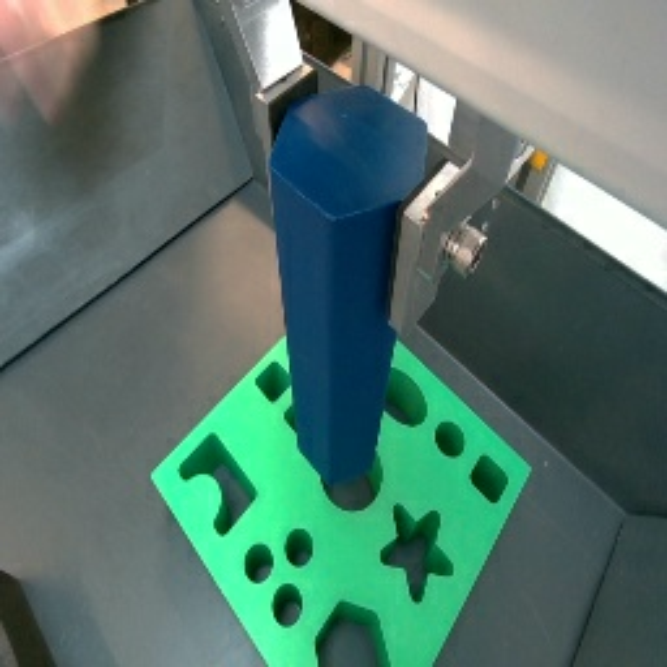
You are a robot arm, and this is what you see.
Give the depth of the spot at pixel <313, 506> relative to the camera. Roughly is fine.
Close to 0.33 meters.
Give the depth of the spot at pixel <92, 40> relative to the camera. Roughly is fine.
Close to 0.45 meters.
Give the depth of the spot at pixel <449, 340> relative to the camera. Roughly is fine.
Close to 0.45 meters.
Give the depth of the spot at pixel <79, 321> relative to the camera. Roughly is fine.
Close to 0.47 meters.
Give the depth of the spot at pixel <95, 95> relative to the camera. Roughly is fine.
Close to 0.46 meters.
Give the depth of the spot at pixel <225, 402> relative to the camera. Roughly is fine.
Close to 0.37 meters.
